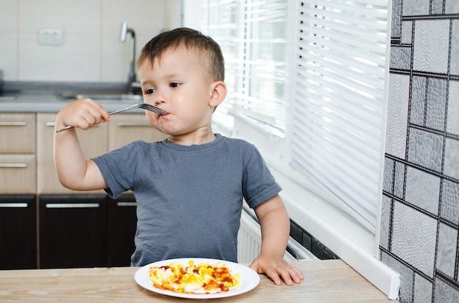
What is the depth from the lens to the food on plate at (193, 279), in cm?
110.2
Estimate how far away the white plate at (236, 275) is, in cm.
112.8
